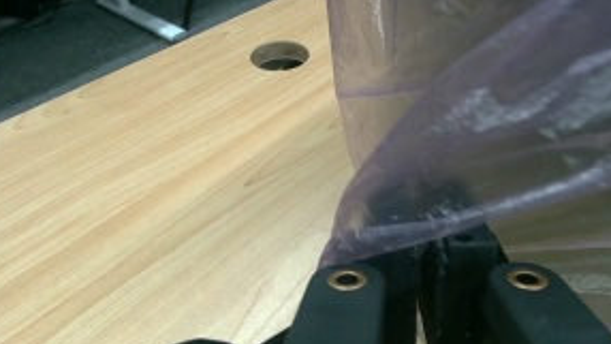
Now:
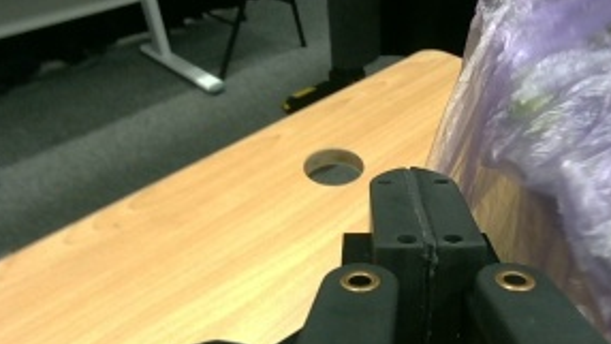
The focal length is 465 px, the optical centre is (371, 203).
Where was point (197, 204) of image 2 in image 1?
[146, 91]
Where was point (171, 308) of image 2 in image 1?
[123, 173]
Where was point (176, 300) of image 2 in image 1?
[127, 166]
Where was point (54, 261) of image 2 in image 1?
[6, 142]
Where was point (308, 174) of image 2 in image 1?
[255, 62]
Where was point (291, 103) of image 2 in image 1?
hidden
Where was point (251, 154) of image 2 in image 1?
[198, 49]
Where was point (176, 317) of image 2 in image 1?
[127, 179]
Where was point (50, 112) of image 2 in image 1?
[7, 70]
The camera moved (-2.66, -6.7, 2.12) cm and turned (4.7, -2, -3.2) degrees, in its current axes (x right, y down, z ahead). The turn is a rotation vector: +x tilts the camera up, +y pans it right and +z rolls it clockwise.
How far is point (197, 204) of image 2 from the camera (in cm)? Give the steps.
Same point in image 1: (146, 91)
Lens distortion: small
Corrected for the turn = (146, 91) rotated by (-4.7, 2, 3.2) degrees = (175, 121)
Parallax in y = 121 − 204 = -83 px
Pixels from centre = 121 − 203 = -82 px
Depth = (focal length × move down − pixels from centre × move ahead) / parallax = (465 × (-6.7) − (-82) × 2.12) / (-83) = (-3115.5 − (-173.84)) / (-83) = -2941.66 / (-83) = 35.4 cm
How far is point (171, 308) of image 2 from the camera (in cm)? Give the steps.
Same point in image 1: (123, 173)
Lens distortion: small
Corrected for the turn = (123, 173) rotated by (-4.7, 2, 3.2) degrees = (145, 198)
Parallax in y = 198 − 308 = -110 px
Pixels from centre = 198 − 203 = -5 px
Depth = (focal length × move down − pixels from centre × move ahead) / parallax = (465 × (-6.7) − (-5) × 2.12) / (-110) = (-3115.5 − (-10.6)) / (-110) = -3104.9 / (-110) = 28.2 cm
